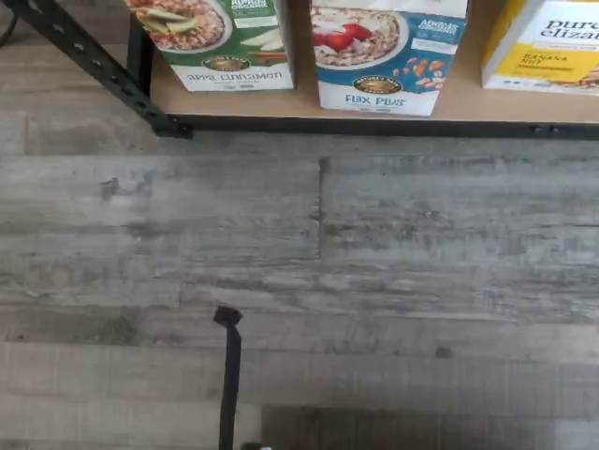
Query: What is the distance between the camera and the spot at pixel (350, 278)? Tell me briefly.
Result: Close to 70.9 centimetres.
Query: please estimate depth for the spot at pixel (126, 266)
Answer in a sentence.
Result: The spot at pixel (126, 266) sits about 73.8 centimetres away.
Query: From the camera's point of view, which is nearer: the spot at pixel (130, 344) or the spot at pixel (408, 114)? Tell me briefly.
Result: Should be the spot at pixel (408, 114).
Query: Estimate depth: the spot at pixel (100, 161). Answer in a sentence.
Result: It's about 75.4 centimetres away.
